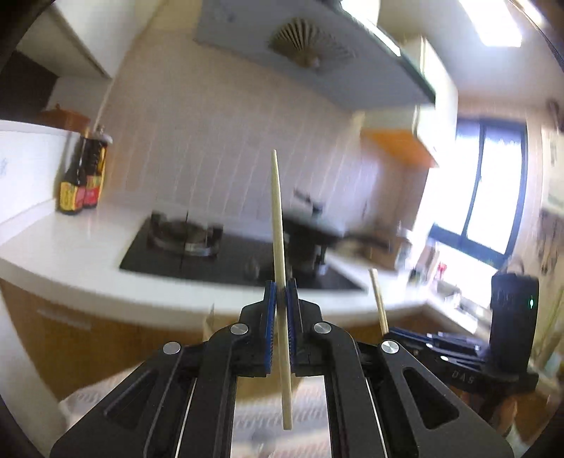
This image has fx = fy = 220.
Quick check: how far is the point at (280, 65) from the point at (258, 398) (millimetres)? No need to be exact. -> 1125 millimetres
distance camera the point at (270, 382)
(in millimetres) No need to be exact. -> 286 millimetres
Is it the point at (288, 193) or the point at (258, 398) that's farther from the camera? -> the point at (288, 193)
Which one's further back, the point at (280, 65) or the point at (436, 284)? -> the point at (436, 284)
